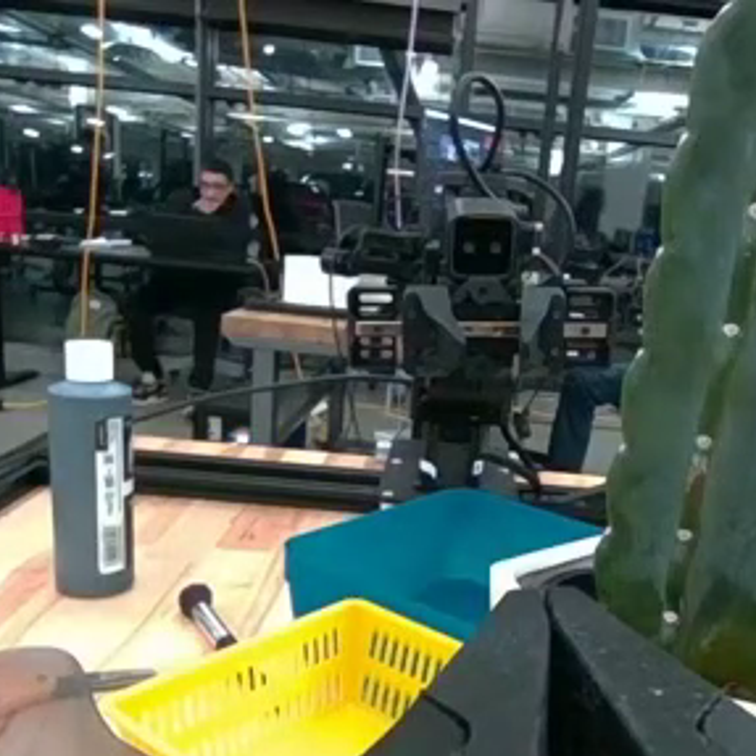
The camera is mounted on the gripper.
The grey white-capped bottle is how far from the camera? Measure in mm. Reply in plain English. Close to 533 mm.
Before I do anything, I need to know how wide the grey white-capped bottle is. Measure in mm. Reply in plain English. It's about 49 mm across.
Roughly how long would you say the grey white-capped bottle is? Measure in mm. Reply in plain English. Best guess, 164 mm.
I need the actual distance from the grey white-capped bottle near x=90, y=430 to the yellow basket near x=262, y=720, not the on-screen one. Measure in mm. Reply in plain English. About 236 mm, straight-line.
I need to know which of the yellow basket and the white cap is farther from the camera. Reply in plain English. It would be the white cap.
